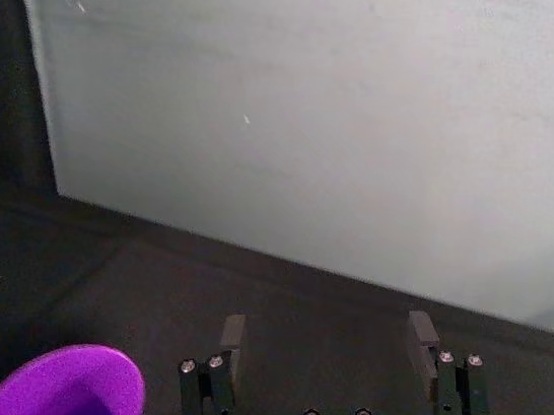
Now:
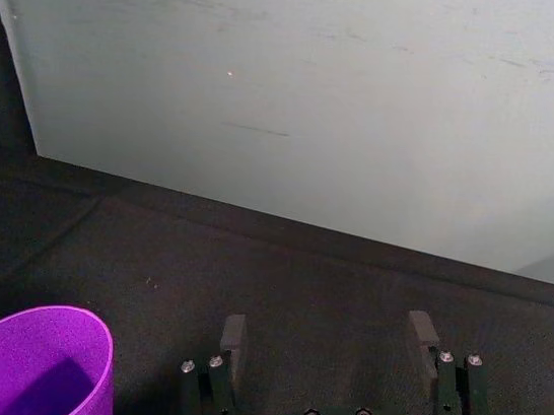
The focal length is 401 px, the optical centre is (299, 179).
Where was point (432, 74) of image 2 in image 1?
[440, 123]
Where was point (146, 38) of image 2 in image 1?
[168, 84]
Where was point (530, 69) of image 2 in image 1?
[534, 120]
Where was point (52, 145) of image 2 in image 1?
[72, 185]
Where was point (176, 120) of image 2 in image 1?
[192, 161]
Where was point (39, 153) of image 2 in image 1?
[60, 192]
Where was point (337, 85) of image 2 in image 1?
[348, 132]
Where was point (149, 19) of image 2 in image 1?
[172, 68]
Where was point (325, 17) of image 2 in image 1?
[337, 69]
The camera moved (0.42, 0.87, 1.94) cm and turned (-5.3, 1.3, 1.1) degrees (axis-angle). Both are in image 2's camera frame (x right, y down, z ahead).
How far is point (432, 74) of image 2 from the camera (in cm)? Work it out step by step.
Match in image 1: (440, 123)
Lens distortion: small
Without the rotation = (440, 123) rotated by (5.3, -1.3, -1.1) degrees = (431, 83)
Shift in y = 83 − 74 = 9 px, too small to triangulate
Depth ≈ 59.5 cm
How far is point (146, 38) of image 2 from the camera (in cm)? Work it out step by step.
Match in image 1: (168, 84)
Lens distortion: small
Without the rotation = (168, 84) rotated by (5.3, -1.3, -1.1) degrees = (152, 46)
Shift in y = 46 − 38 = 8 px, too small to triangulate
Depth ≈ 66.6 cm
